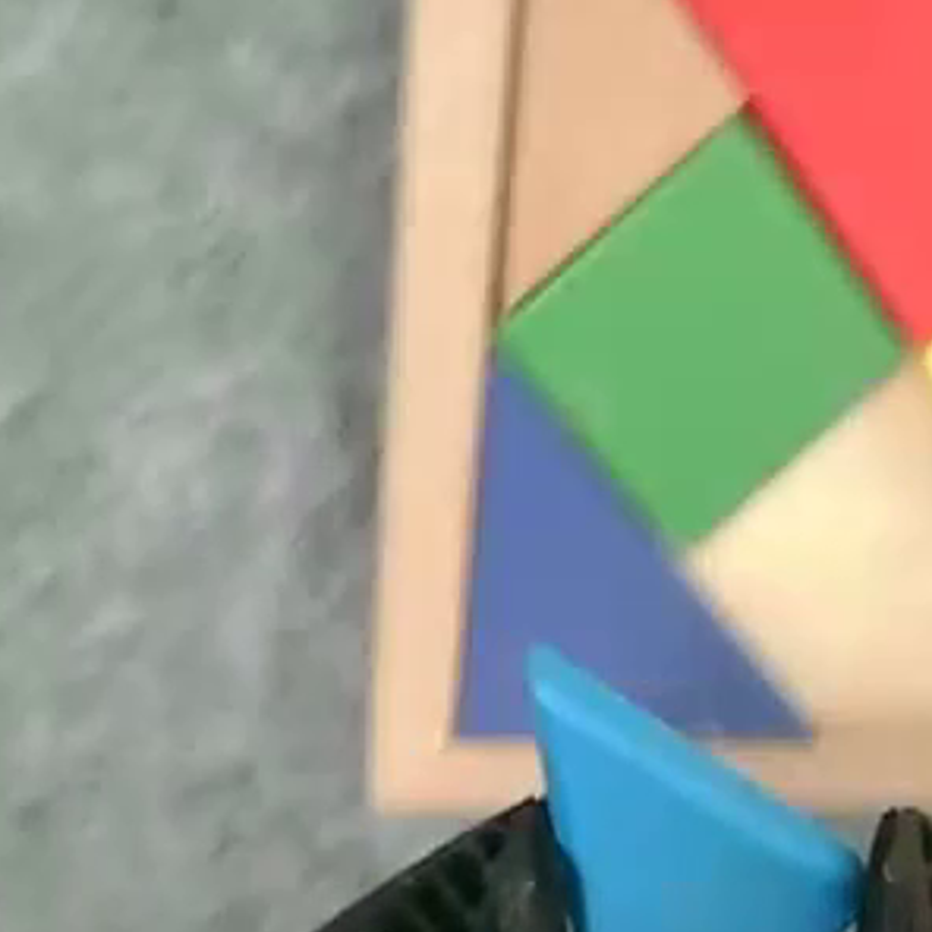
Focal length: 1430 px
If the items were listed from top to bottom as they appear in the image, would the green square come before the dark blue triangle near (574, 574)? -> yes
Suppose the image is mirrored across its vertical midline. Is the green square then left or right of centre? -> left
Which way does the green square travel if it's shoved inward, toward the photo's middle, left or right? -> left
